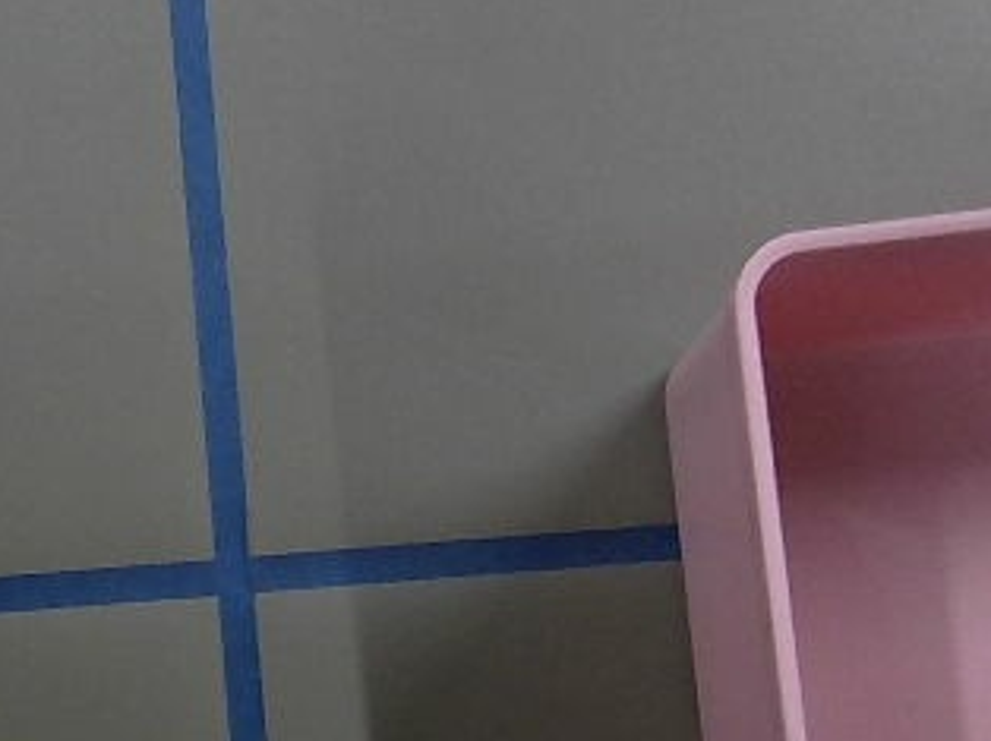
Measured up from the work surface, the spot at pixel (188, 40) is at 0.000 metres.
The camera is 0.391 metres above the work surface.
